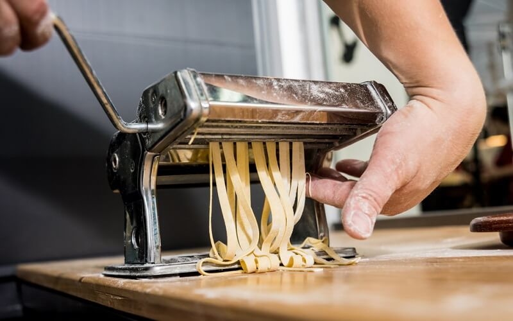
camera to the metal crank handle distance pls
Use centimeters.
59.1
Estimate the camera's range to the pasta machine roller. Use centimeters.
58.9
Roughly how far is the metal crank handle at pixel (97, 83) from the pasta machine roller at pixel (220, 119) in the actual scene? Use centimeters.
8.8
